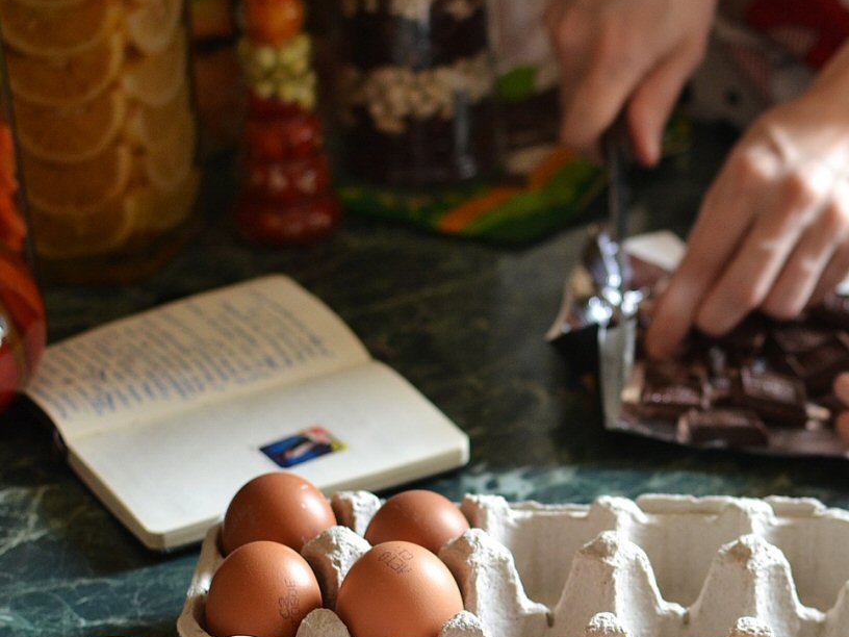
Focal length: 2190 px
How far off is the chopped dark chocolate at pixel column 769, row 376 from the open notebook at pixel column 234, row 407?

Somewhere around 0.220 metres.

Find out if the chopped dark chocolate at pixel column 769, row 376 is farther than 0.5 metres from the camera
(Y/N)

Y

Would you say the open notebook sits under 1.8 metres away from the camera? (Y/N)

Y

Find the distance between the point at column 35, row 159 and the camera.

Estimated at 0.956 metres.

Please report the distance between the lens and the point at column 710, row 432.

Somewhere near 0.875 metres.

Tell me the distance from the viewpoint to the point at column 33, row 405.

Around 0.892 metres.

How much distance separates the camera from the point at column 55, row 178?

0.961 metres, roughly.

